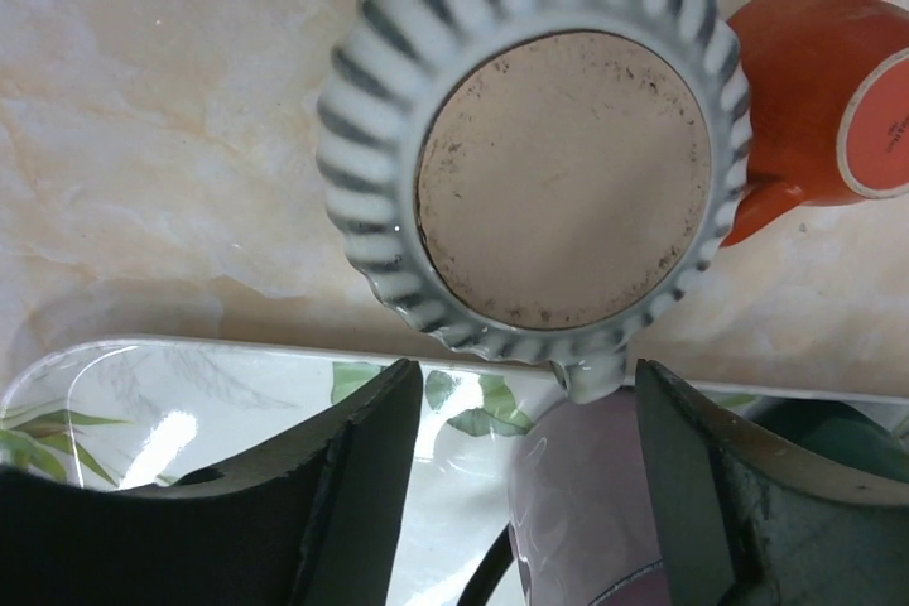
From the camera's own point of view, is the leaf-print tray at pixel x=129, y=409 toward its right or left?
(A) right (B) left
(B) left

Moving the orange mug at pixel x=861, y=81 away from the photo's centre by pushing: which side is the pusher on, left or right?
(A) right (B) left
(B) left

